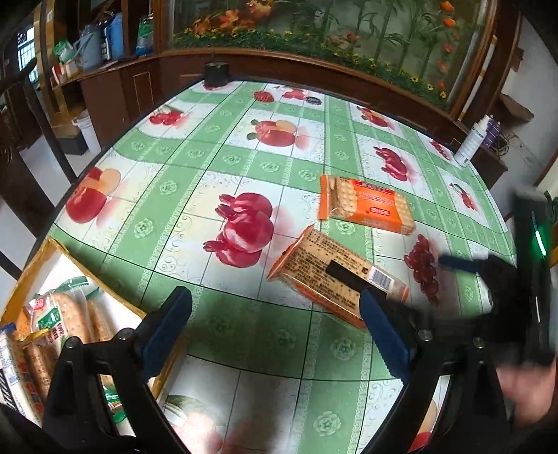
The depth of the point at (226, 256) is 18.5 centimeters.
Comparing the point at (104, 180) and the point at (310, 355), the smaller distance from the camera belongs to the point at (310, 355).
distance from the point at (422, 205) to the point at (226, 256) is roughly 28.0 centimeters
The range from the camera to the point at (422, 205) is 27.4 centimeters.
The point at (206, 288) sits 16.6 centimeters from the camera.
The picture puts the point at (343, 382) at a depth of 13.4 centimeters.
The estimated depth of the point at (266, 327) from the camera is 15.5 centimeters.
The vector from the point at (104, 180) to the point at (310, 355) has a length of 29.9 centimeters.
